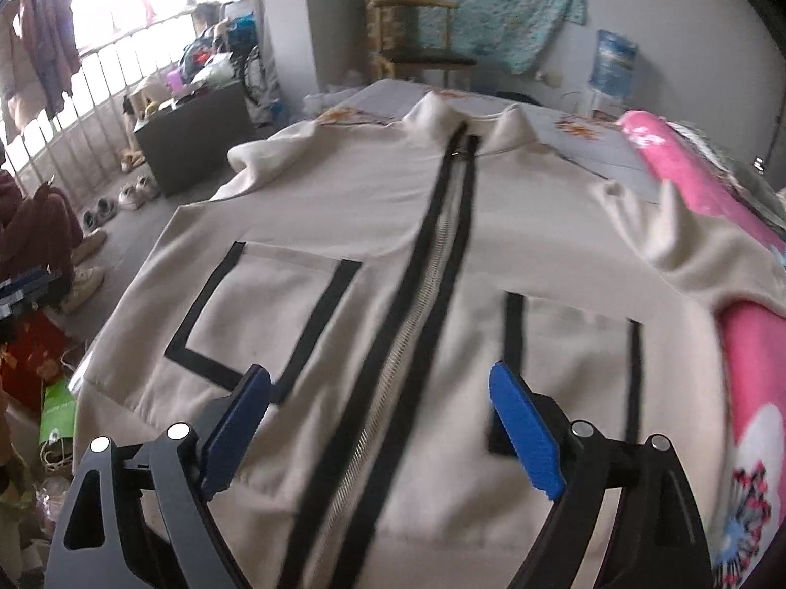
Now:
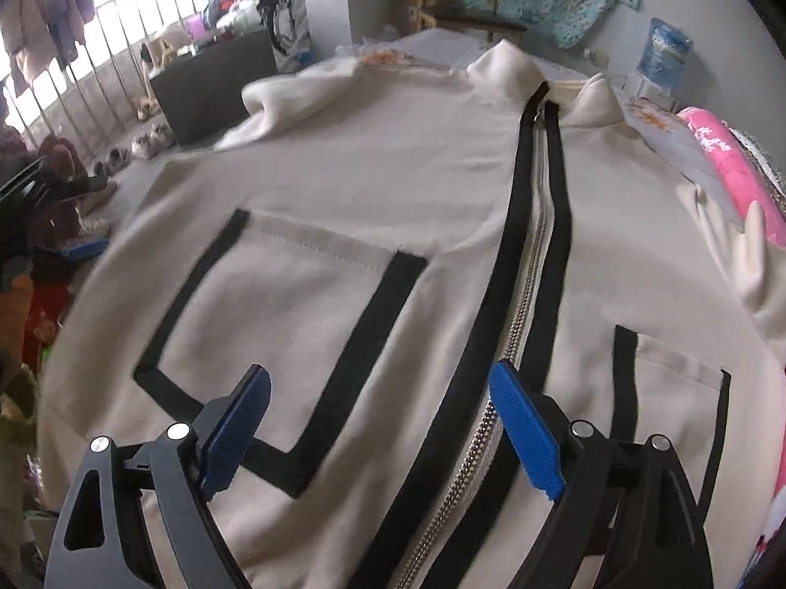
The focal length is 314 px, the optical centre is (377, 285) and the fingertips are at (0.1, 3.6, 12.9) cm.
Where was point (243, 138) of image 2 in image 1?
[234, 190]
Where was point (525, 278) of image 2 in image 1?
[429, 268]
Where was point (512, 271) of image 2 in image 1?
[420, 264]
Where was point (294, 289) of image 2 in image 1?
[275, 289]
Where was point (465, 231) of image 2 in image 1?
[389, 242]
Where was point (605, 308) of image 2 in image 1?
[498, 281]
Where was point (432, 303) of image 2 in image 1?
[364, 288]
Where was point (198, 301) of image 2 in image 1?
[213, 300]
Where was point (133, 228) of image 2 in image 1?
[155, 259]
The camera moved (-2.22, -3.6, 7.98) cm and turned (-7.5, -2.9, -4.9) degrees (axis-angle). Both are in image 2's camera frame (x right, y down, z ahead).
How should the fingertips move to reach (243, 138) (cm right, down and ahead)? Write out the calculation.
In image 1: (234, 190)
Lens distortion: noticeable, but triangulation still works here
With the camera's turn undone = (234, 190) rotated by (7.5, 2.9, 4.9) degrees = (256, 134)
Disparity in x = 256 - 243 = 13 px
Pixels from centre = 256 - 377 = -121 px
Depth = (focal length * move right - pixels from centre * move ahead) / disparity = (314 * (-2.22) - (-121) * 7.98) / 13 = (-697.08 - (-965.58)) / 13 = 268.5 / 13 = 20.7 cm
Right of the camera: about -10.3 cm
Down from the camera: about -11.4 cm
Offset = (right, down, depth) - fingertips = (-10.3, -11.4, 20.7) - (0.1, 3.6, 12.9) = (-10.4, -15.0, 7.8) cm
Between the fingers? no
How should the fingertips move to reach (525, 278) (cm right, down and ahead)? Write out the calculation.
In image 1: (429, 268)
Lens distortion: too large to triangulate
Depth by eye: about 15.0 cm
Right of the camera: about 7.7 cm
Down from the camera: about -0.4 cm
Offset = (right, down, depth) - fingertips = (7.7, -0.4, 15.0) - (0.1, 3.6, 12.9) = (7.6, -4.0, 2.1) cm
Between the fingers? no
